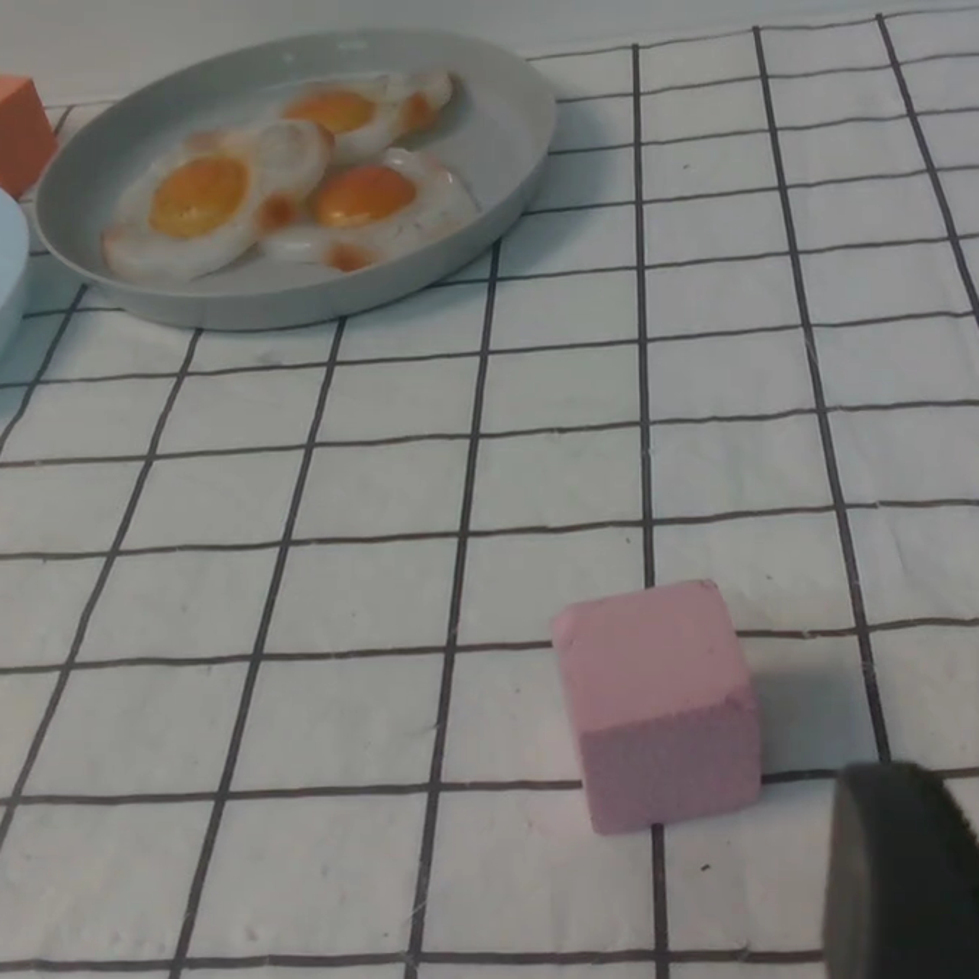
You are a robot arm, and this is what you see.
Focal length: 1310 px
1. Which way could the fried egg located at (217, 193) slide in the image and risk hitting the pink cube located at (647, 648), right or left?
right
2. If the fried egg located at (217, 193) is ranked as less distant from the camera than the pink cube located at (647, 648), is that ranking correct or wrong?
wrong
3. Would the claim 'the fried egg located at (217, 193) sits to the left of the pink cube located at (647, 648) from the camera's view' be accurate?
yes
